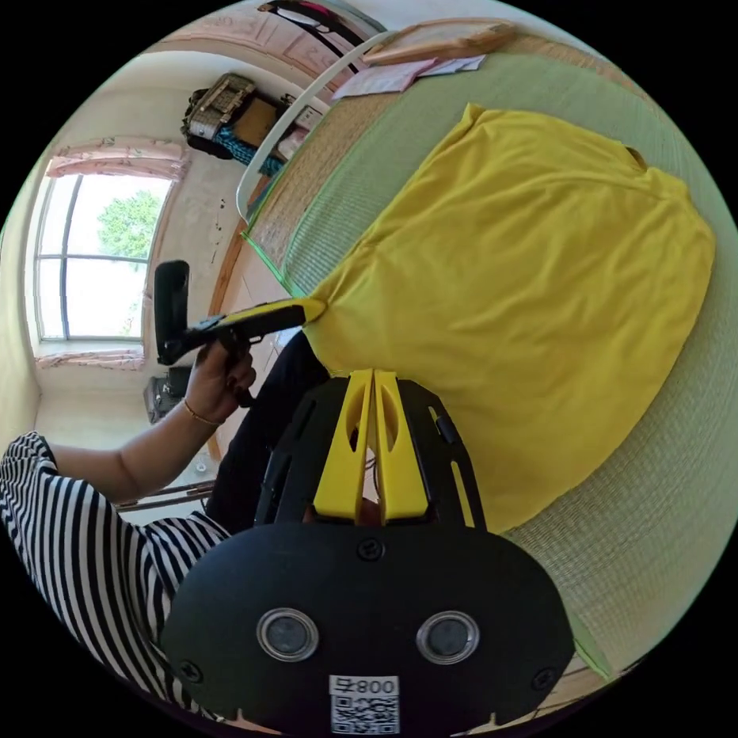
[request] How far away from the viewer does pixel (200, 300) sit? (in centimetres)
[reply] 222.5 cm
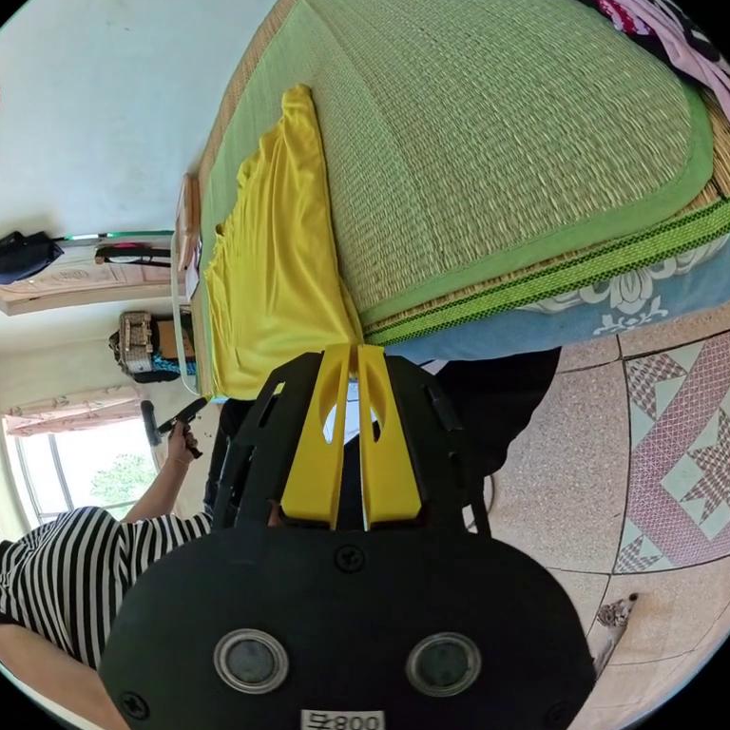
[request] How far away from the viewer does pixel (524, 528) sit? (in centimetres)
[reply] 68.3 cm
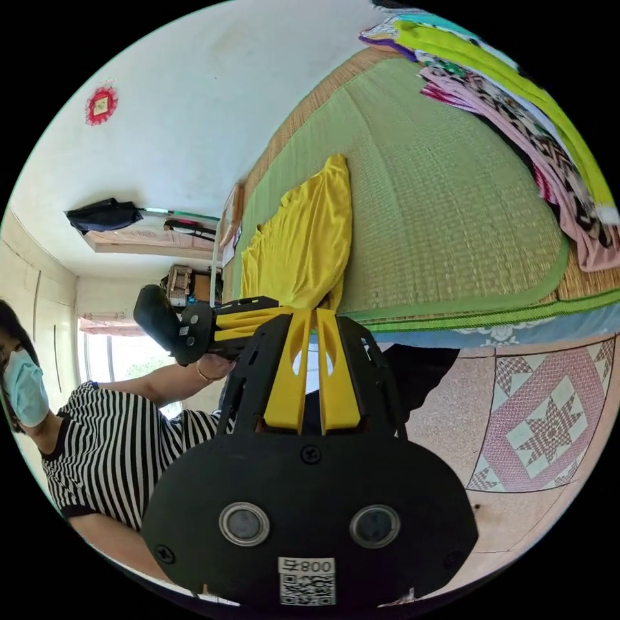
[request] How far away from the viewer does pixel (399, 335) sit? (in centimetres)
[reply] 25.3 cm
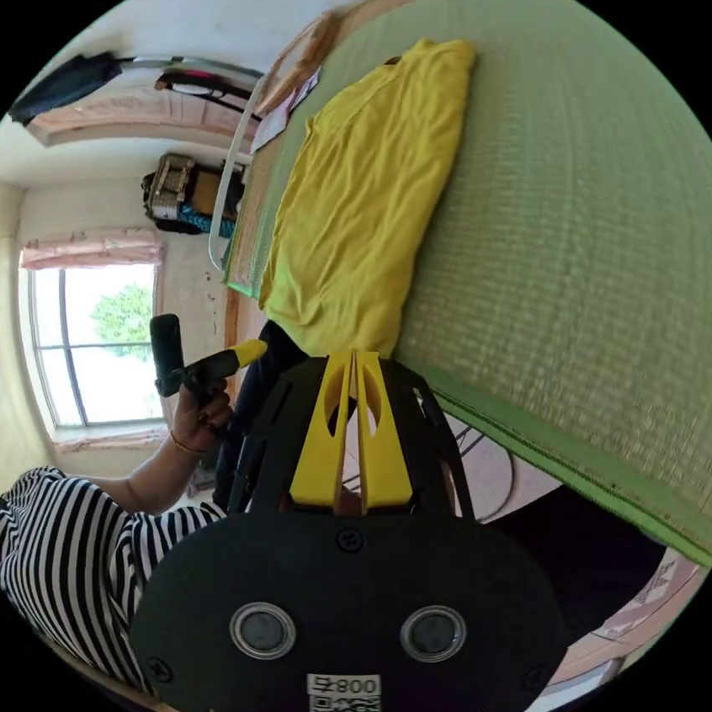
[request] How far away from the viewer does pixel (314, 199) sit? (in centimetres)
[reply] 28.9 cm
